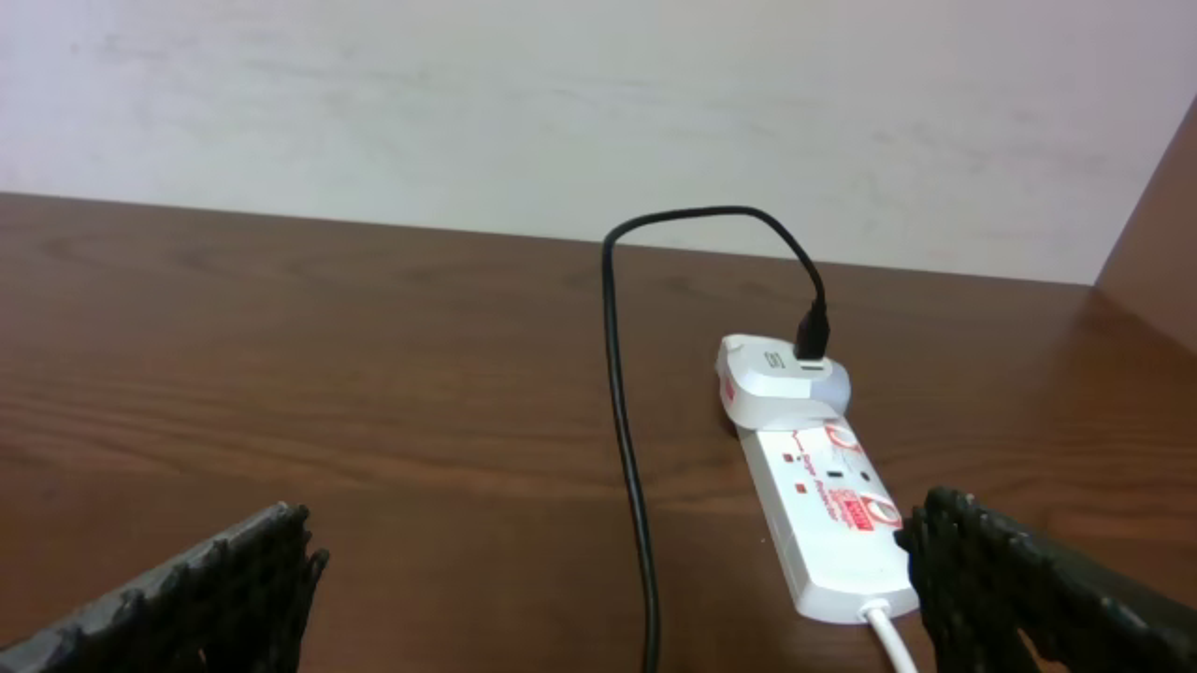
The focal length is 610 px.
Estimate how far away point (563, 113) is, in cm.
55.9
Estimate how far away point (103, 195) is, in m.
0.592
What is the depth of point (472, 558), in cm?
28.7
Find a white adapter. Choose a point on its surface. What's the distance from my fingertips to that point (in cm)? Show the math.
Where the fingertips would meet: pixel (591, 556), depth ≈ 9.5 cm
White adapter: pixel (833, 515), depth ≈ 29.8 cm
Ahead = object depth − fingertip depth = 29.8 − 9.5 = 20.3 cm
Right of the fingertips ≈ 11.9 cm
Down from the fingertips ≈ 5.5 cm
Total distance = √(ahead² + right² + down²) = √(20.3² + 11.9² + 5.5²) = 24.2 cm
